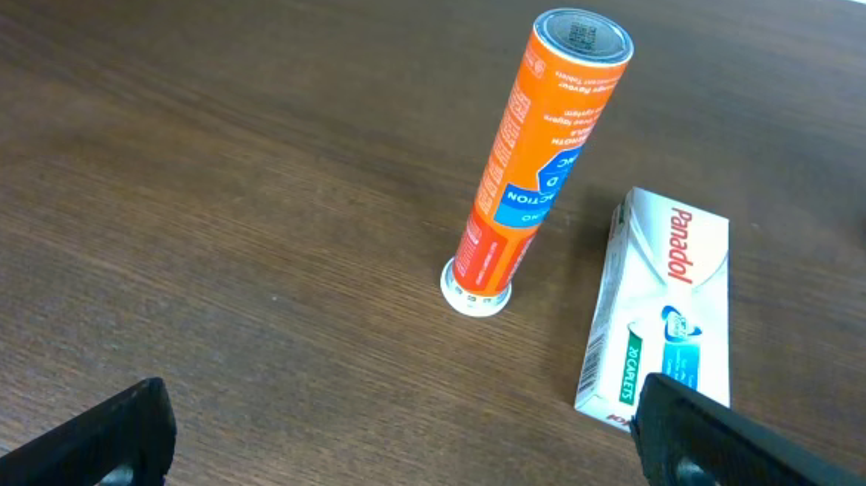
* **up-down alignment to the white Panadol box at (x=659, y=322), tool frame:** 5.4 centimetres down.
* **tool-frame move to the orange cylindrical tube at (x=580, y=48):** 4.7 centimetres right, 6.0 centimetres up, 6.8 centimetres forward.
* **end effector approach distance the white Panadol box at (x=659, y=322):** 9.8 centimetres.
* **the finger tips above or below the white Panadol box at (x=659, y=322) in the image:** Below.
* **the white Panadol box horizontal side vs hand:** Right.
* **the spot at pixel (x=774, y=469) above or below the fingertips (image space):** Below.
